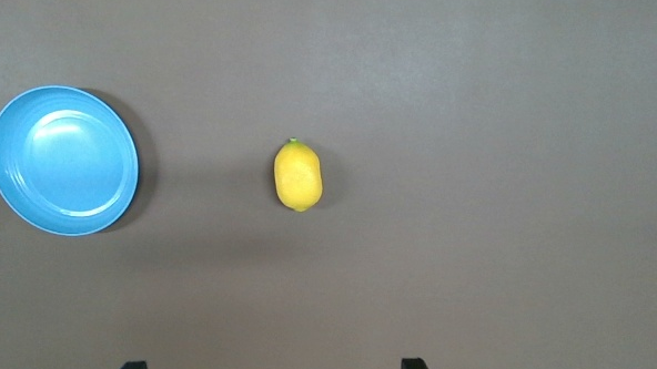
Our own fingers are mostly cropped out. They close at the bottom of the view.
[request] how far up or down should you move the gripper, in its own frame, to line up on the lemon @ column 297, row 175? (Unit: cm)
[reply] The gripper should go 5.8 cm up.
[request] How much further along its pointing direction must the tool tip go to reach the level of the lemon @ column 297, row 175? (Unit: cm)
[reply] Around 37.0 cm to go.
